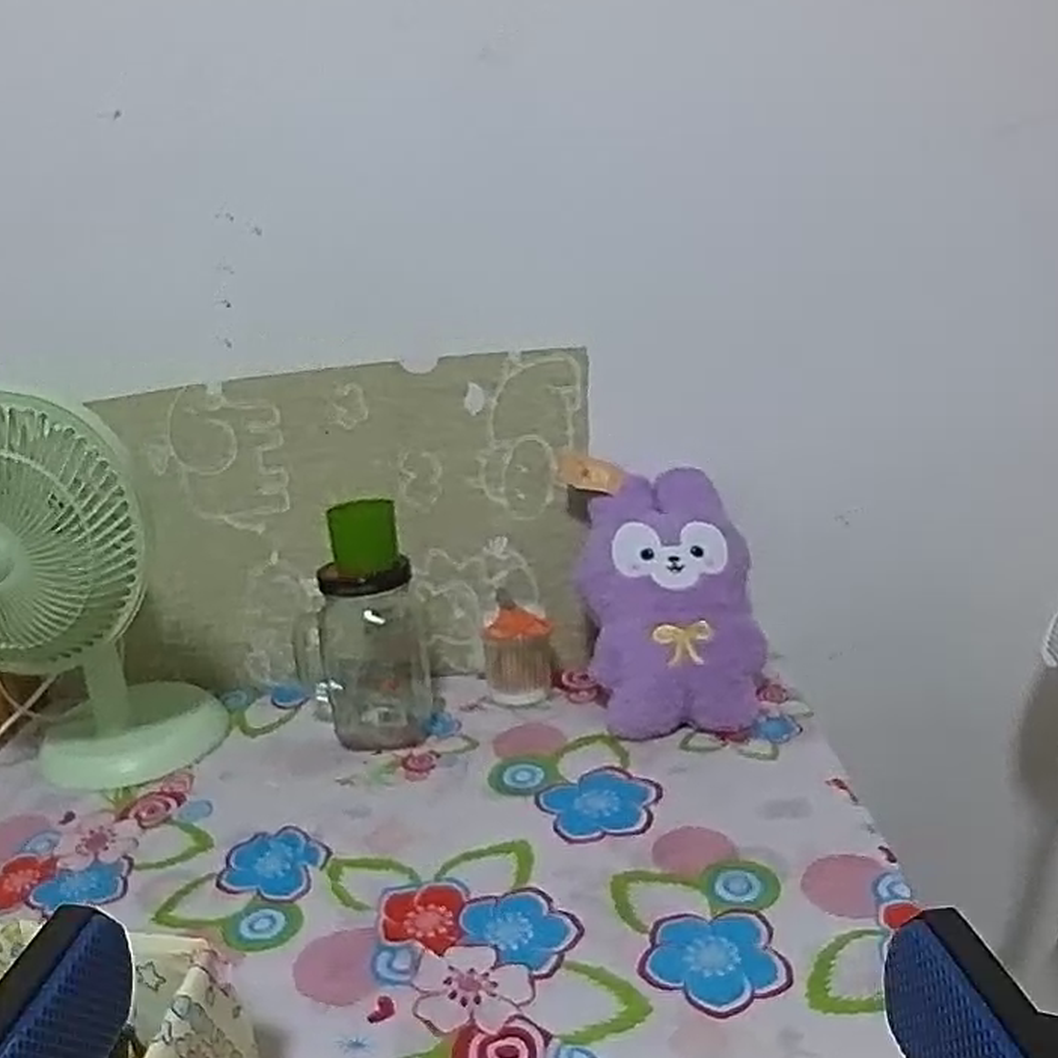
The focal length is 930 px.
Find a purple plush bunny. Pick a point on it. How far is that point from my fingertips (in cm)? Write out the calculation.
Where the fingertips would meet: pixel (512, 908), depth ≈ 12.9 cm
Purple plush bunny: pixel (683, 650), depth ≈ 68.3 cm
Ahead = object depth − fingertip depth = 68.3 − 12.9 = 55.4 cm
Right of the fingertips ≈ 13.2 cm
Down from the fingertips ≈ -3.9 cm
Straight-line distance = √(ahead² + right² + down²) = √(55.4² + 13.2² + (-3.9)²) = 57.1 cm
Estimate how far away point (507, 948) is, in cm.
48.9
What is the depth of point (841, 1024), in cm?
40.6
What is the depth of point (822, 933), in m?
0.471
